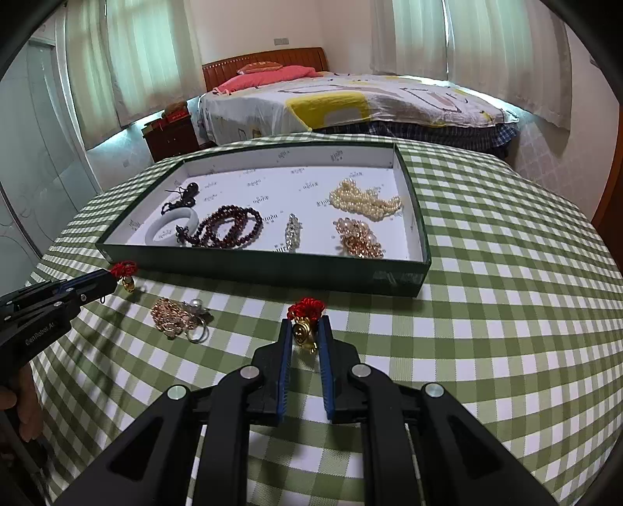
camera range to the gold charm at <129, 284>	17.5 centimetres.
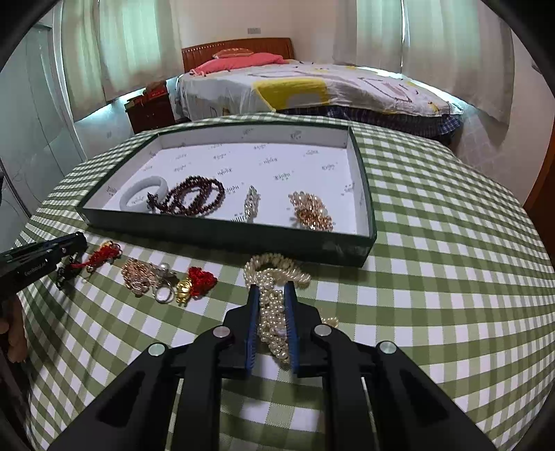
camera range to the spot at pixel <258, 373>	10.7 centimetres.
